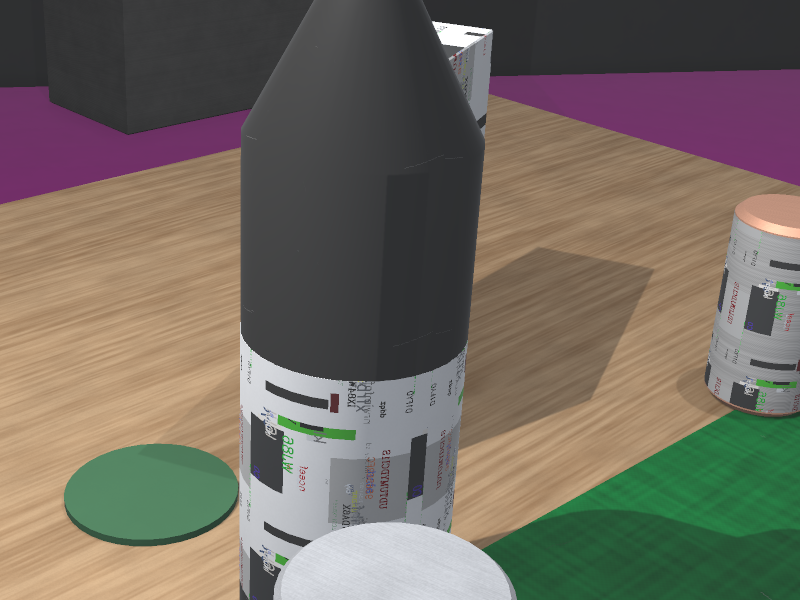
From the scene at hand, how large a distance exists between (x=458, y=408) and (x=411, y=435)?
2.9 cm

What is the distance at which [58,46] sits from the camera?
328.4 centimetres

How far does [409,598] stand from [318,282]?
0.12 m

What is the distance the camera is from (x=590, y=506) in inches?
25.65

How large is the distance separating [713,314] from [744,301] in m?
0.16

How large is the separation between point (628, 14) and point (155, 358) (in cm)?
345.2

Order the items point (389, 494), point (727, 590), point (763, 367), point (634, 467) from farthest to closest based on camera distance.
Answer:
1. point (763, 367)
2. point (634, 467)
3. point (727, 590)
4. point (389, 494)

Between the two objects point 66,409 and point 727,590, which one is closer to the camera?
point 727,590

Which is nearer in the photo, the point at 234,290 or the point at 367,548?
the point at 367,548

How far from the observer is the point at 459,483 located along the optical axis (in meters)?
0.67

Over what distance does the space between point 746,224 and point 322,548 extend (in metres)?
0.43

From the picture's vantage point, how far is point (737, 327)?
735mm

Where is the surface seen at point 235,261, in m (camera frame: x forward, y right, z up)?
(0.920, -0.122, 0.029)

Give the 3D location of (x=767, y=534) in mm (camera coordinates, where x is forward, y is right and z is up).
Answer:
(637, 189, -121)

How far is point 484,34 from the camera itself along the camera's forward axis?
69.2 centimetres

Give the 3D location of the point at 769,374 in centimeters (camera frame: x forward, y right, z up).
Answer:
(73.4, 21.9, -4.4)

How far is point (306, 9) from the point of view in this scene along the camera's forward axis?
3469 millimetres

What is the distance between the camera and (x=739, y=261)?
2.377ft

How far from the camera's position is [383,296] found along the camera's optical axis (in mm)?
426

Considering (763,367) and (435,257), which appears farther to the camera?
(763,367)

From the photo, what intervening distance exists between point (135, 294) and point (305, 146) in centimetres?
47.6

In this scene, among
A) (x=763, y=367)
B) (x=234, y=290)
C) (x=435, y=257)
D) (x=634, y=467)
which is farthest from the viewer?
(x=234, y=290)

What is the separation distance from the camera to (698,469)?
691mm
